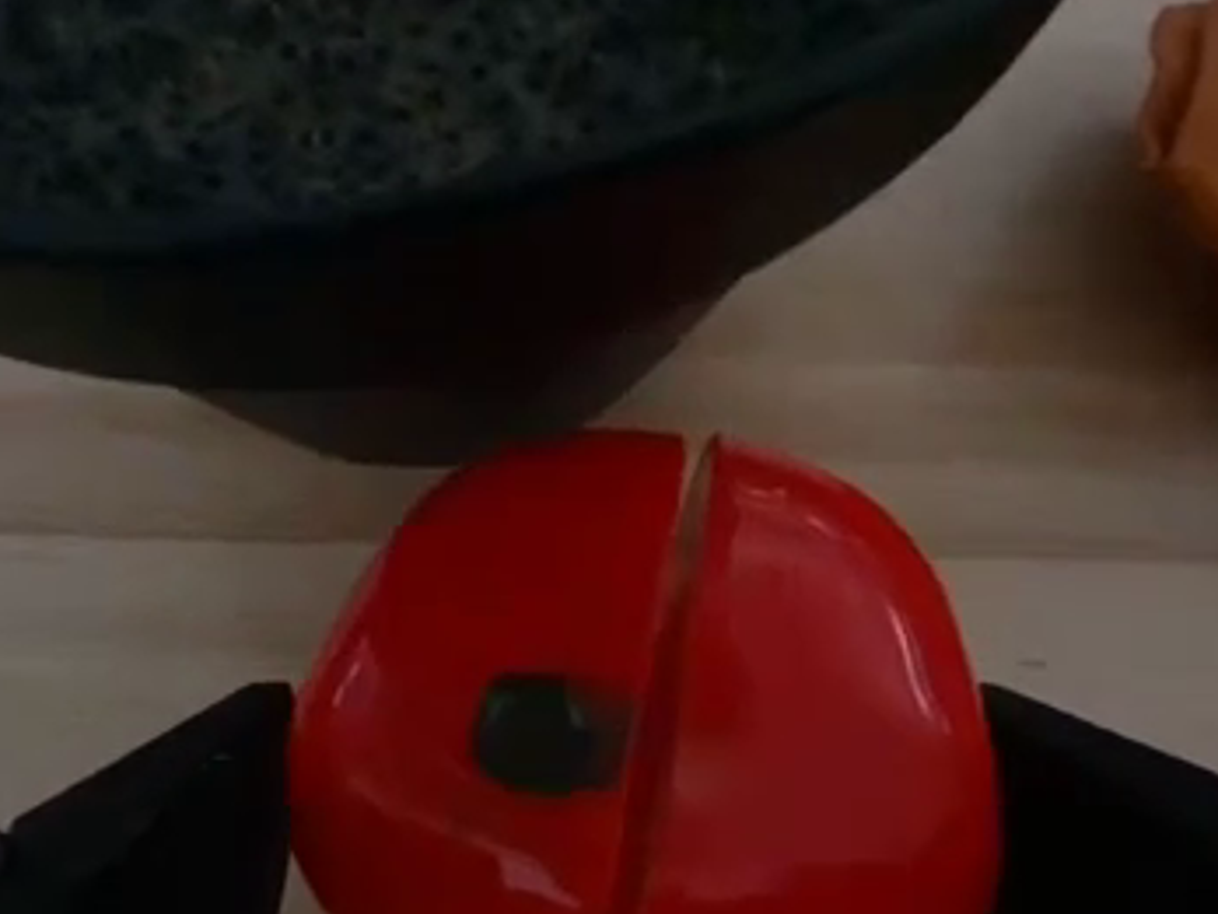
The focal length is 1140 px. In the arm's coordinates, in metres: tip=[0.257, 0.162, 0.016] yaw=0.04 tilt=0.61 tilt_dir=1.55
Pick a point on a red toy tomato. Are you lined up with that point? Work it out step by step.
Red toy tomato: at (645, 768)
Going straight down, the gripper lands at: (626, 748)
Gap right in the image ≈ -0.002 m
Gap up in the image ≈ -0.004 m
Image right, in the arm's axes = (cos(yaw), sin(yaw)) = (cos(0.04), sin(0.04)) = (0.999, 0.040)
Image up, in the arm's axes = (-sin(yaw), cos(yaw)) = (-0.040, 0.999)
Move = gap right * image right + gap up * image up = -0.002 * (0.999, 0.040) + (-0.004) * (-0.040, 0.999) = (-0.002, -0.004) m
New position = tip + move = (0.257, 0.162) + (-0.002, -0.004) = (0.255, 0.158) m
Distance to move = sqrt((-0.002)^2 + (-0.004)^2) = 0.004 m
Lined up (within 0.02 m)? 0.004 < 0.02, so yes
